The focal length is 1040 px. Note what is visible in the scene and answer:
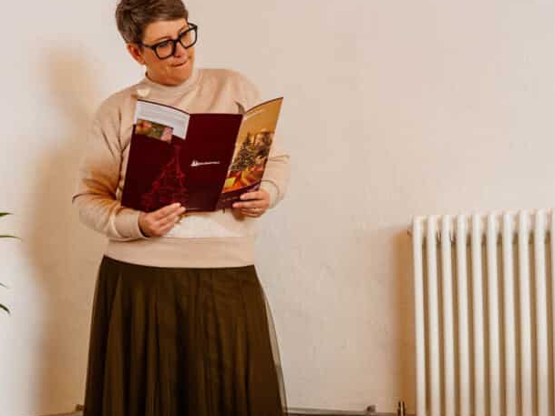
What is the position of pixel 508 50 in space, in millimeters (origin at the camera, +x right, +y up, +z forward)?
(564, 385, 2613)

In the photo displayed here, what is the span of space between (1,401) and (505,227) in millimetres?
1453

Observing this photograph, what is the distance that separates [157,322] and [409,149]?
0.83 metres

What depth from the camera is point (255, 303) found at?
2494 mm

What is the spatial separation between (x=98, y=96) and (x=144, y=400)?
1.13 metres

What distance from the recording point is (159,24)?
98.5 inches

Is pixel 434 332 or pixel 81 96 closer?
pixel 434 332

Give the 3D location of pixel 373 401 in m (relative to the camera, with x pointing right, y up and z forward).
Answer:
(0.26, -0.52, 2.80)

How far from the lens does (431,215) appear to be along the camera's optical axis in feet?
8.85

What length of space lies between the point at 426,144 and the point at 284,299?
0.63 metres

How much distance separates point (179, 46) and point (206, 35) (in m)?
0.75

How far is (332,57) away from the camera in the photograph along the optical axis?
9.67 feet

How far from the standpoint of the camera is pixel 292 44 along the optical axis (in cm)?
304

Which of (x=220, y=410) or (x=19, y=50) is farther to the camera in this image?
(x=19, y=50)

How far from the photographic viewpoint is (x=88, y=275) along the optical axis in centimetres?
315

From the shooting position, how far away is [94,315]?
2.55 metres

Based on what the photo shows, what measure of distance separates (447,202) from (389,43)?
47 cm

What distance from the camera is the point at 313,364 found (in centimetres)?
293

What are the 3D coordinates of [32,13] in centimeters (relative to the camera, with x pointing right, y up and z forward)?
(-72, 57, 305)

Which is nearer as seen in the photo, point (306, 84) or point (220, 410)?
point (220, 410)

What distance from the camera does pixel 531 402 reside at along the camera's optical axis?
241 cm
